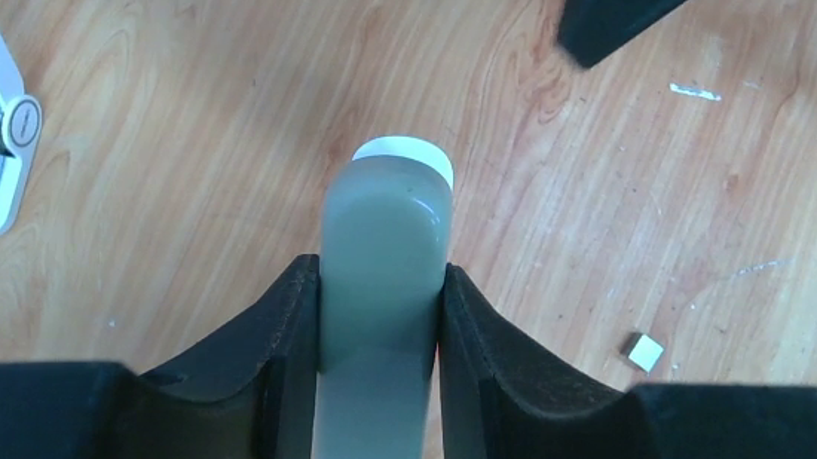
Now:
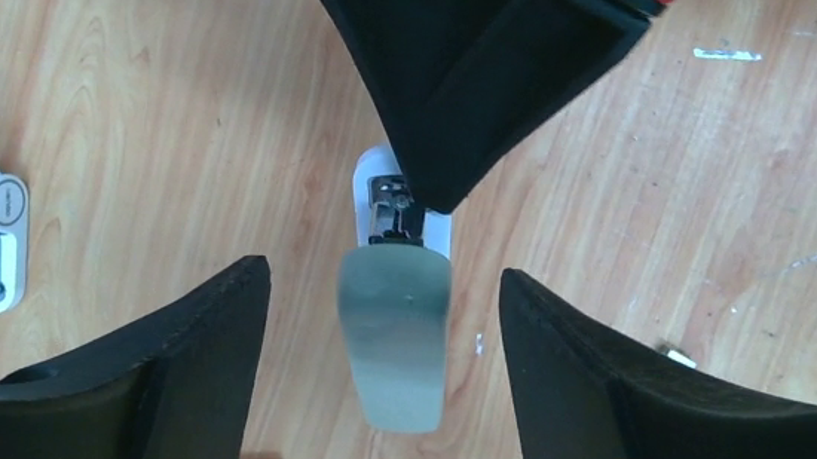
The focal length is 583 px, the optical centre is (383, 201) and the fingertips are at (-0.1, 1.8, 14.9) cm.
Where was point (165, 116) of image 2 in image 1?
[201, 70]
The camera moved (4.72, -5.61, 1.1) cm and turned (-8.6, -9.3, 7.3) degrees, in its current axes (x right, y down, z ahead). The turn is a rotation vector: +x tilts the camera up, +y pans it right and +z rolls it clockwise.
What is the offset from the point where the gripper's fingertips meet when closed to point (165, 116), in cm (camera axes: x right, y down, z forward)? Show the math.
Match in image 1: (201, 70)
Lens distortion: small
Corrected for the turn = (201, 70) rotated by (8.6, 9.3, -7.3) degrees = (275, 0)
Parallax in y = 0 − 116 = -116 px
Pixels from centre = 0 − 201 = -201 px
Depth = (focal length × move down − pixels from centre × move ahead) / parallax = (583 × (-5.61) − (-201) × 1.1) / (-116) = (-3270.63 − (-221.1)) / (-116) = -3049.53 / (-116) = 26.3 cm
Right of the camera = (x − centre x) × depth / focal length = (165 − 383) × 26.3 / 583 = -9.8 cm
Down from the camera = (y − centre y) × depth / focal length = (116 − 201) × 26.3 / 583 = -3.8 cm
From the fingertips = (right, down, depth) − fingertips = (-9.8, -3.8, 26.3) − (-0.1, 1.8, 14.9) = (-9.7, -5.6, 11.4) cm
Between the fingers? no
